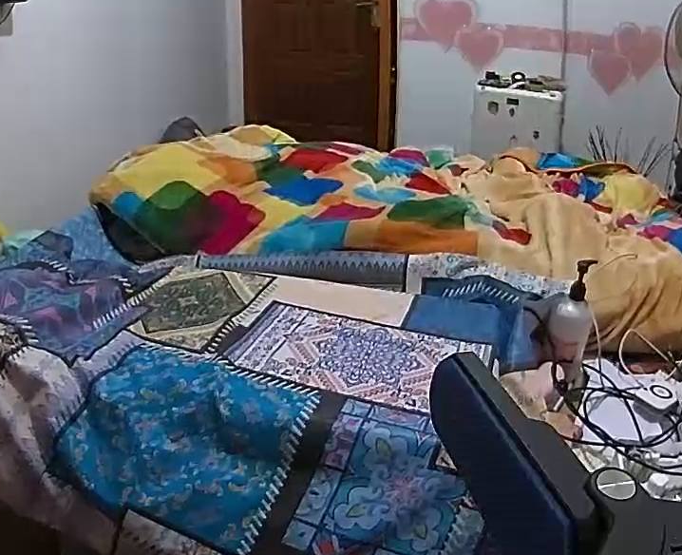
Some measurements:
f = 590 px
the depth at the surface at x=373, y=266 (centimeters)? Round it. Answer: 98 centimeters
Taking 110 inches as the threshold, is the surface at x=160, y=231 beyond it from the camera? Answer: No
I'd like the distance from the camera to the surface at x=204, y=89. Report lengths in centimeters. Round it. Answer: 299 centimeters
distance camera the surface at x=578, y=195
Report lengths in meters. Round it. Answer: 1.48 meters
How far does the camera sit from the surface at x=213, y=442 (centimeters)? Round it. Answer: 63 centimeters
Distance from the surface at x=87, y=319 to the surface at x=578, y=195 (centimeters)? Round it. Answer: 126 centimeters
